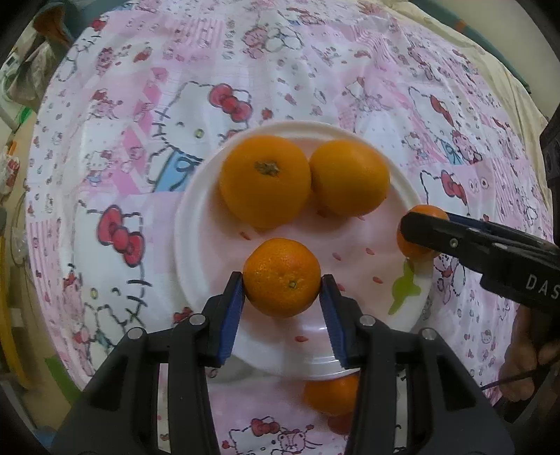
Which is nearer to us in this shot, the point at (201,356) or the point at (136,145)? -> The point at (201,356)
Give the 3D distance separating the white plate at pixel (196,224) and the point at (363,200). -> 11.3 cm
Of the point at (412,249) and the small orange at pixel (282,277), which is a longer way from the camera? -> The point at (412,249)
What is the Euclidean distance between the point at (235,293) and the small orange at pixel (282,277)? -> 2.4 cm
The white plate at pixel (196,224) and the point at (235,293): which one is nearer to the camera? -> The point at (235,293)
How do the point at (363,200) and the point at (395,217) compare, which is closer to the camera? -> The point at (363,200)
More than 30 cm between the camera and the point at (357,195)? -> Nope
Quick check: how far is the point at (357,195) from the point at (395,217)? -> 6.5 cm
